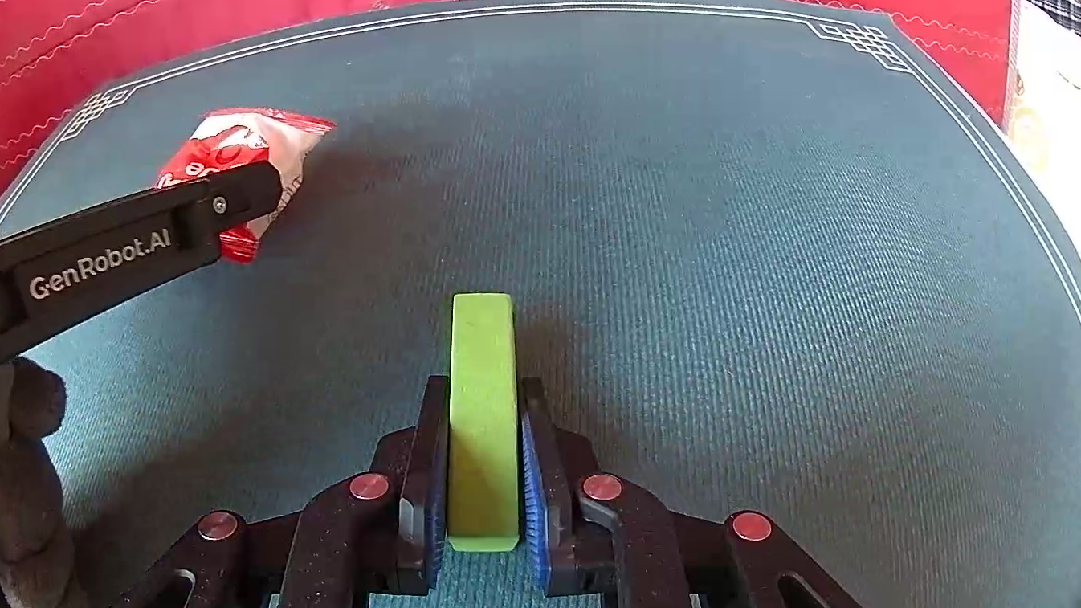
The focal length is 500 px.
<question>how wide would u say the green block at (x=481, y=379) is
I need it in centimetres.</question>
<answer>about 1.4cm</answer>
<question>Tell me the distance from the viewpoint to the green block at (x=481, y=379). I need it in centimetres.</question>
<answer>about 10.7cm</answer>
